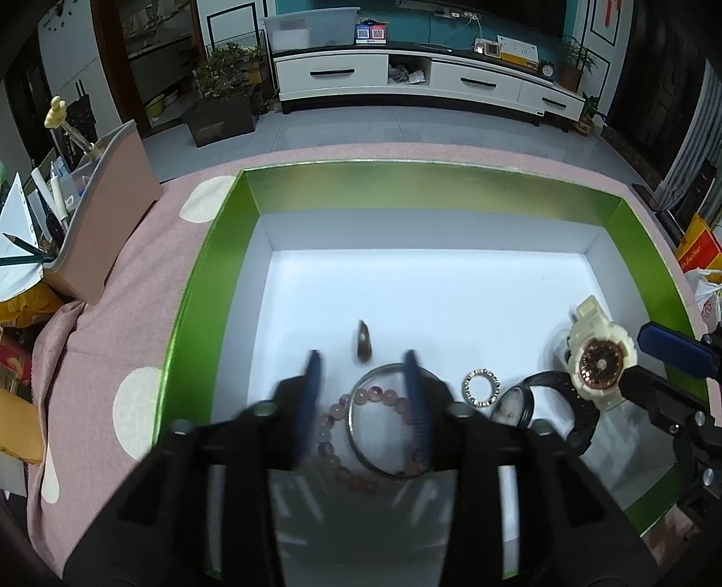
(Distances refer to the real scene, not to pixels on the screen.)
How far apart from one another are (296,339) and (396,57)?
5.441 feet

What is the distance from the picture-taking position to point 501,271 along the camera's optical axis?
184 millimetres

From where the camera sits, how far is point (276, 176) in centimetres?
14.1

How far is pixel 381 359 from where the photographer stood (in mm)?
152

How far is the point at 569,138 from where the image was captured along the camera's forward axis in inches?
54.49

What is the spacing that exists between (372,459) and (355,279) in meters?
0.111

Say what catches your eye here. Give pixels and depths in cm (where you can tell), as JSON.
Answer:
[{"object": "small ring", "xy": [364, 342]}, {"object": "silver bangle", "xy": [387, 423]}, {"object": "green box", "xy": [407, 184], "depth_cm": 14.8}]

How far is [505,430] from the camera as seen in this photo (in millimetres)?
66

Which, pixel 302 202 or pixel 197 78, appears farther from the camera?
pixel 197 78

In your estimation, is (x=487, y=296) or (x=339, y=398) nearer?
(x=339, y=398)

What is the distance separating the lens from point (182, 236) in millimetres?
212

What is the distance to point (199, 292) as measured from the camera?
10.1 cm

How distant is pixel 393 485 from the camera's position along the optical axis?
113 millimetres

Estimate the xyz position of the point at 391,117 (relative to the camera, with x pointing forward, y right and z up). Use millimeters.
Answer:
(1297, 164, 915)

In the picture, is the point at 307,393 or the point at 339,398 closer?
the point at 307,393

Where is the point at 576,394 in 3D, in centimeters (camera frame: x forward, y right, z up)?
(11.5, 12.4, -6.2)

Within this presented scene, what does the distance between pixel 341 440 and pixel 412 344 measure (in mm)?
67

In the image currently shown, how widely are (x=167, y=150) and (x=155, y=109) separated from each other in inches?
50.15
